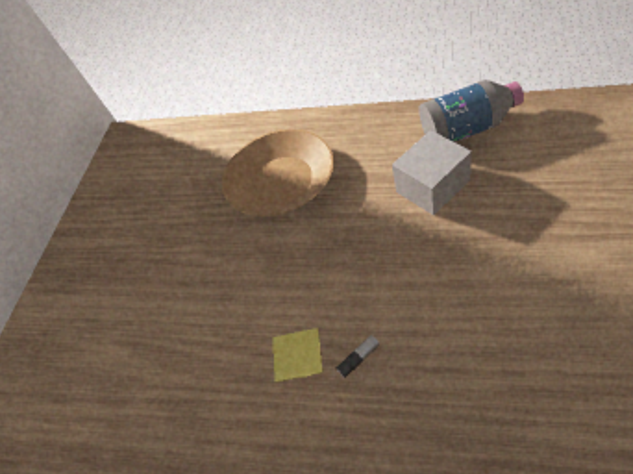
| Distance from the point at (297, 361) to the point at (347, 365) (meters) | 0.058 |
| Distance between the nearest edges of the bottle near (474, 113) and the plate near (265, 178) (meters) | 0.125 |
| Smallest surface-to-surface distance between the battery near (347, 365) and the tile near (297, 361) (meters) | 0.015 |
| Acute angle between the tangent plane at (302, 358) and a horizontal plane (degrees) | 0 |
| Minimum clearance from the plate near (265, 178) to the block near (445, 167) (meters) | 0.082 |
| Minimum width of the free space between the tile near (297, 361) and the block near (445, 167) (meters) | 0.194 |
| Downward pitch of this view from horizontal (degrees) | 51 |
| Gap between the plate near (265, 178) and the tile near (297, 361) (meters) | 0.154 |
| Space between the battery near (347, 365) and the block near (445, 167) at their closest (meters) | 0.172 |
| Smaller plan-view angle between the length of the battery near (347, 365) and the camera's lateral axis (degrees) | 40 |
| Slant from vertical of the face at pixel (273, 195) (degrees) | 88 |
